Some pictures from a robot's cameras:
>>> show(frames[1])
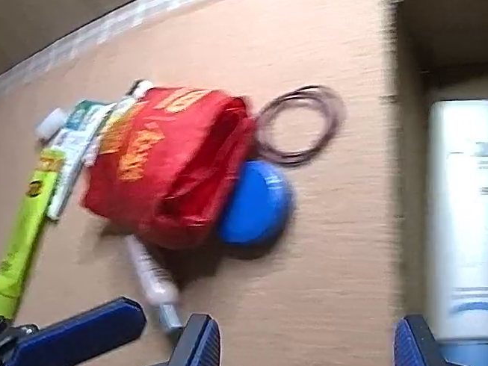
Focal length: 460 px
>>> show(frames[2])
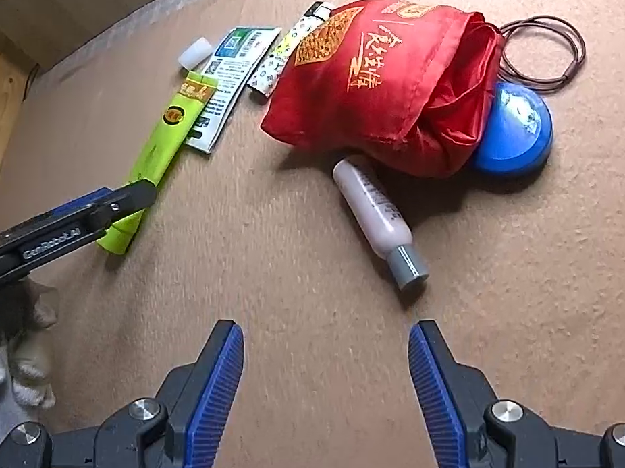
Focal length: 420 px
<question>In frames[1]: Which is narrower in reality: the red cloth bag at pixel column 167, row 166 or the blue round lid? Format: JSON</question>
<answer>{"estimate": "blue round lid"}</answer>
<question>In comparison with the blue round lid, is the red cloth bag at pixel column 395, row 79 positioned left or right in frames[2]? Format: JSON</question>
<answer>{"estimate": "left"}</answer>
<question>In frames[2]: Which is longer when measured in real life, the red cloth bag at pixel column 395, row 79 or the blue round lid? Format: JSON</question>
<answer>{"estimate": "red cloth bag"}</answer>
